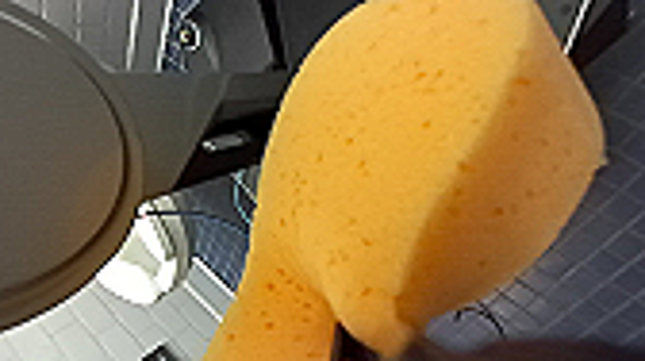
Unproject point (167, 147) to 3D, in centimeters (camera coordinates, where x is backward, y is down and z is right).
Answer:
(-20.9, -2.2, -9.2)

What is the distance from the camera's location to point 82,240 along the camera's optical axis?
0.133 meters

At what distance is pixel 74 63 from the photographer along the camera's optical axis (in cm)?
14.4

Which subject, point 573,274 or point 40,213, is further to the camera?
point 573,274

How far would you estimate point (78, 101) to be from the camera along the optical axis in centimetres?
14.1

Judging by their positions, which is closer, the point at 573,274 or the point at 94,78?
the point at 94,78

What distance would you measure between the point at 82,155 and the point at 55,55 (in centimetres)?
4.4

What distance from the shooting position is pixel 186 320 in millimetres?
1168

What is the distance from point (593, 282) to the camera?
0.561m

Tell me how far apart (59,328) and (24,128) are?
49.82 inches

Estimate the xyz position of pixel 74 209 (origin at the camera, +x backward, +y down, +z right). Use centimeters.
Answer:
(-13.3, 1.0, -9.5)

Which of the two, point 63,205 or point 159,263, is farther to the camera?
point 159,263

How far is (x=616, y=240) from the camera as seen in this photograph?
0.537 meters

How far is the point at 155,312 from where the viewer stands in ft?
3.780

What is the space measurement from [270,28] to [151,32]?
0.723 metres

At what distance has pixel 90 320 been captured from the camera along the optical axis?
1.101 meters

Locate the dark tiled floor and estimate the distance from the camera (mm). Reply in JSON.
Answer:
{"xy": [597, 278], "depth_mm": 557}

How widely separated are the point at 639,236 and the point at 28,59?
0.746 meters
